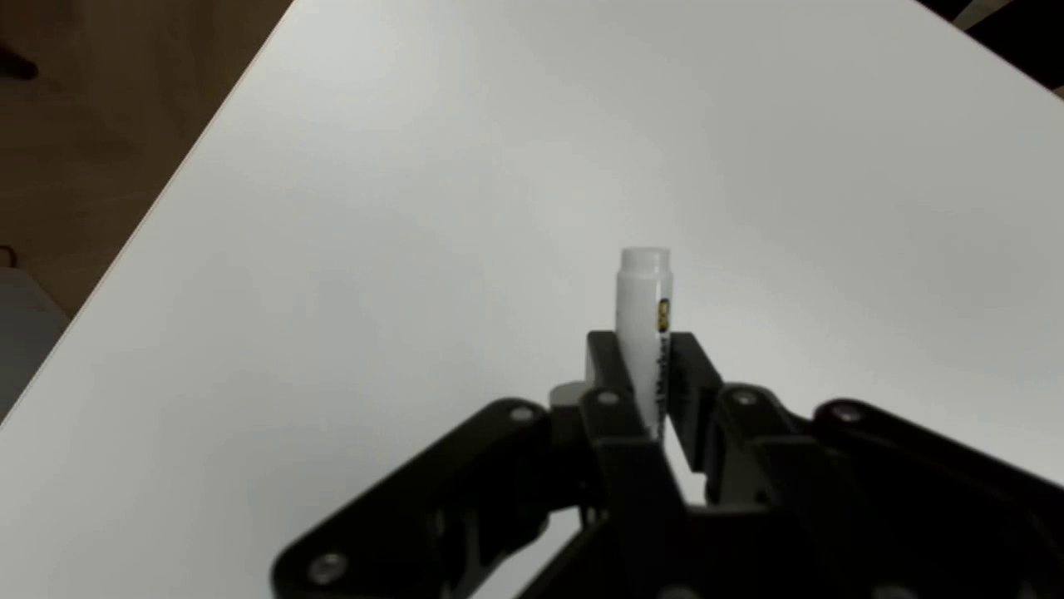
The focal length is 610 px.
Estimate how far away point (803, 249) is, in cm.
40.0
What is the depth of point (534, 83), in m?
0.393
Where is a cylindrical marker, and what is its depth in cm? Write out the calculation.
Position in the image: (644, 277)
Endpoints: (618, 342), (669, 344)
Span in pixels = sqrt((669 - 618)^2 + (344 - 342)^2) = 51 px
Physical span: about 1.3 cm
Depth = focal length * physical span / span in pixels = 610 * 1.3 / 51 = 15.5 cm
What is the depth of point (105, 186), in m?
1.037
